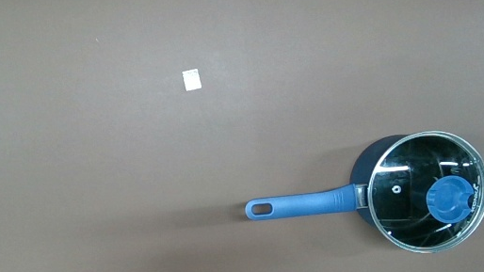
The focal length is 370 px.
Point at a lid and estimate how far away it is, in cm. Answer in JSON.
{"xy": [429, 185], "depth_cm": 50.8}
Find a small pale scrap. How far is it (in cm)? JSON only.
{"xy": [190, 75], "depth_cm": 57.4}
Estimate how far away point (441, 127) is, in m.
0.582
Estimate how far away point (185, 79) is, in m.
0.575
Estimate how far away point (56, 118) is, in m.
0.578
